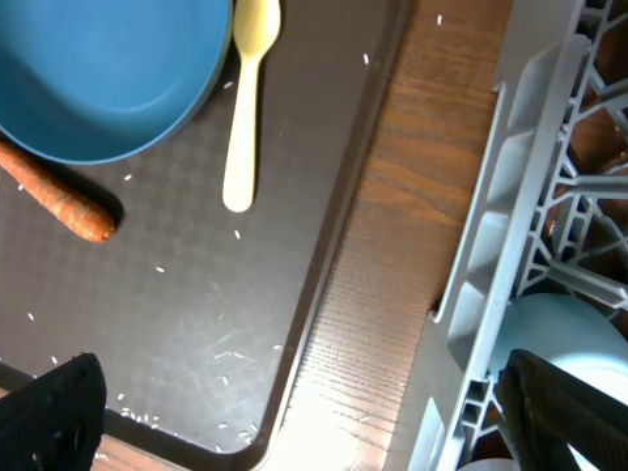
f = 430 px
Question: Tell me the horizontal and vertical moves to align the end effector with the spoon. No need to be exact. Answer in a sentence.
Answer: Go 0.03 m to the left and 0.08 m up.

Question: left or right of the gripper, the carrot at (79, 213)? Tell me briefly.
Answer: Going by the photo, left.

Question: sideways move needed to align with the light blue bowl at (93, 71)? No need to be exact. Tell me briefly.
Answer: 0.16 m to the left, more or less.

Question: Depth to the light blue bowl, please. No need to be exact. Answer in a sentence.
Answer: The depth is 0.32 m.

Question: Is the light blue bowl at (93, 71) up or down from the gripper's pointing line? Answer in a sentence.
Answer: In gripper coordinates, the vertical direction toward the light blue bowl at (93, 71) is up.

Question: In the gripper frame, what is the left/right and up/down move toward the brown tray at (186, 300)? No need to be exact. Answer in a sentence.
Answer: To line the gripper up with the brown tray at (186, 300) in its own frame, it should move 0.08 m to the left and 0.11 m down.

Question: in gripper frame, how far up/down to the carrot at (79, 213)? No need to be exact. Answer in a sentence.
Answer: The up/down move of the end effector in its own frame that lines it up with the carrot at (79, 213) is 0.04 m down.

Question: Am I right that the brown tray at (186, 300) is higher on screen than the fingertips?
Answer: Yes.

